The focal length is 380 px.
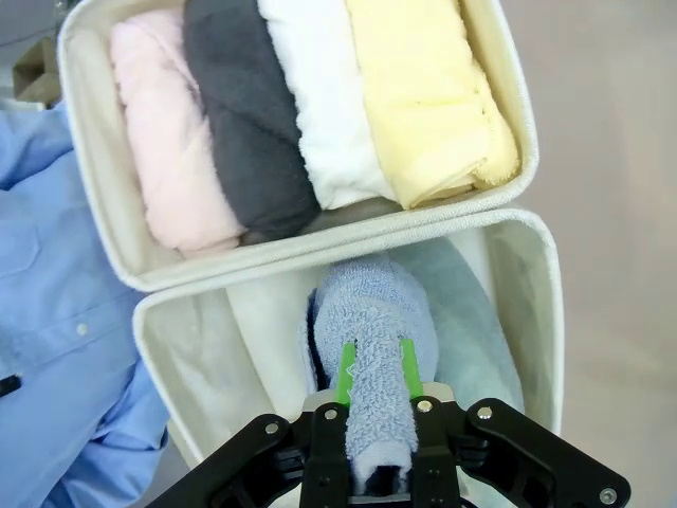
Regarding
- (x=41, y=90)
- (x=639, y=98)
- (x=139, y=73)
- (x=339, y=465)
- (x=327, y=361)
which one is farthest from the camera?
(x=41, y=90)

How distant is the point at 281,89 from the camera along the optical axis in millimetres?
255

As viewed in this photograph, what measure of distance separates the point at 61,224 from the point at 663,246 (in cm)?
62.3

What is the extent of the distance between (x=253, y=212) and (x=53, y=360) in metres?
0.236

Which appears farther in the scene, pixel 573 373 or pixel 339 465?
pixel 573 373

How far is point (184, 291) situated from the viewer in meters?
0.229

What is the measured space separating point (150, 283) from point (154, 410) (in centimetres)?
24.4

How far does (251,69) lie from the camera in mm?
247

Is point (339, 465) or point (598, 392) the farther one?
point (598, 392)

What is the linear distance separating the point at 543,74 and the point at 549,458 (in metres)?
0.335

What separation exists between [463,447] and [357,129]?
20.5 centimetres

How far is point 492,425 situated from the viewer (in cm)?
9.0

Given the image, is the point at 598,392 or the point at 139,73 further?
the point at 598,392

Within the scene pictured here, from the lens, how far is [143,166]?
0.869 ft

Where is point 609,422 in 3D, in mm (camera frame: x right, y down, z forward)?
(346, 208, 367)

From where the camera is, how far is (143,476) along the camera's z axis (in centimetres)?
38.0

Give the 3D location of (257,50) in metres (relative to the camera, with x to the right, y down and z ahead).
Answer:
(-0.057, -0.150, 0.244)

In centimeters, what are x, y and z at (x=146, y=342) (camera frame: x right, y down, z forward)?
(-13.8, 6.0, 24.9)

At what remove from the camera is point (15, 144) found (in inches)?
12.25

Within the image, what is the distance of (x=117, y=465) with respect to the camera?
363 millimetres

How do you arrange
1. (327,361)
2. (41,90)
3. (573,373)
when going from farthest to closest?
(41,90) > (573,373) > (327,361)

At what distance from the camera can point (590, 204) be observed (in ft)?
1.024

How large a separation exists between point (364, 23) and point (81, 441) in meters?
0.470
